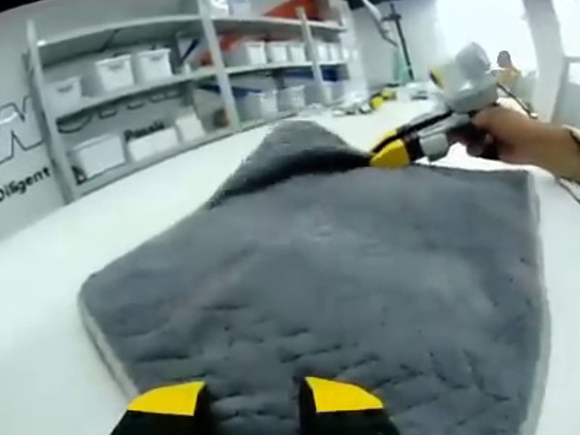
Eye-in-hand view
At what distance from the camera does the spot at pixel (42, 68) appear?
about 1.697 metres
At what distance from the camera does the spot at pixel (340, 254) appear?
about 0.195 metres
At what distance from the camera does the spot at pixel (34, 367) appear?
about 0.146 metres
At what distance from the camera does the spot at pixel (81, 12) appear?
about 1.912 metres
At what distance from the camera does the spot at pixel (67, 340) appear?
about 0.175 metres
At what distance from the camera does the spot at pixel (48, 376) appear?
about 0.138 metres
